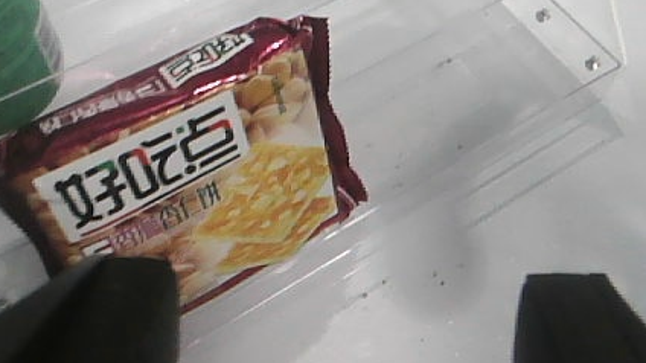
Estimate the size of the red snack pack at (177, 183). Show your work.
Real span ~ 13.6 cm
Edge pixels: (38, 248), (332, 111)
Span in the image = sqrt((332 - 38)**2 + (248 - 111)**2) = 324 px
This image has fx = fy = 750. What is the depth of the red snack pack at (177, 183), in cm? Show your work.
Distance from the camera = focal length * real span / span in the image = 750 * 13.6 / 324 = 31.5 cm
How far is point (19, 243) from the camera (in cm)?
39.4
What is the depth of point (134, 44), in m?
0.466
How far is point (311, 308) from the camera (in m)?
0.381
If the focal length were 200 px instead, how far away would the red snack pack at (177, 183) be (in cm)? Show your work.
Distance from the camera = focal length * real span / span in the image = 200 * 13.6 / 324 = 8.4 cm
